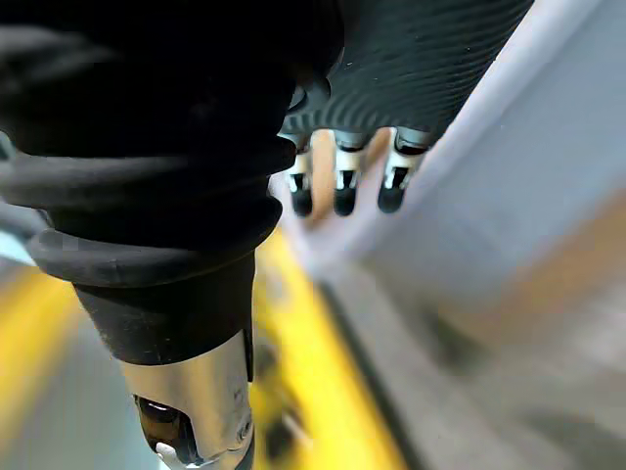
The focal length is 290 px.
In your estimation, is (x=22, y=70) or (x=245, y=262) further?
(x=245, y=262)

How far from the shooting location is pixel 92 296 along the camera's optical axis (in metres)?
0.063

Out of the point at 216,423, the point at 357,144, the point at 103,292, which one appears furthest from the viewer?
the point at 357,144

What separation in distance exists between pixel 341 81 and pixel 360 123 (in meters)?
0.022

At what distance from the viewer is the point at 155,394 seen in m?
0.078

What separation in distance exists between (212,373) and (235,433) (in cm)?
3.0

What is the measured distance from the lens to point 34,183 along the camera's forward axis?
50 millimetres

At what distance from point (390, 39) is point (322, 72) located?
1.8cm

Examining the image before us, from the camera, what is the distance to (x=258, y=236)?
0.228 ft

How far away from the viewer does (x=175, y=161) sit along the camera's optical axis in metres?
0.052

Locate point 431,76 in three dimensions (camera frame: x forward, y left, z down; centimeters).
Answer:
(8.0, -3.4, -4.6)

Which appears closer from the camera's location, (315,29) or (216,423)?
(315,29)

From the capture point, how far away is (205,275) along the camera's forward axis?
66mm

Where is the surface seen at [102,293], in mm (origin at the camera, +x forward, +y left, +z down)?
(62, 43, 10)

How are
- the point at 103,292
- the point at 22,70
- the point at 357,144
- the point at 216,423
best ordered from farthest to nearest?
the point at 357,144, the point at 216,423, the point at 103,292, the point at 22,70

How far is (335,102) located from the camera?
9.0 cm

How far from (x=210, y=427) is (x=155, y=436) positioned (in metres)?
0.015

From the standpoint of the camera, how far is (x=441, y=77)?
81 mm

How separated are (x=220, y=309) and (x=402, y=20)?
0.252 feet

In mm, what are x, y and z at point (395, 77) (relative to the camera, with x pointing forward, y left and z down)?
(80, -24, -46)

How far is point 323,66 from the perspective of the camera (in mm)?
64

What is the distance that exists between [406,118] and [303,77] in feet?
0.165

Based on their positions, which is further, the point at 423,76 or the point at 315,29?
the point at 423,76
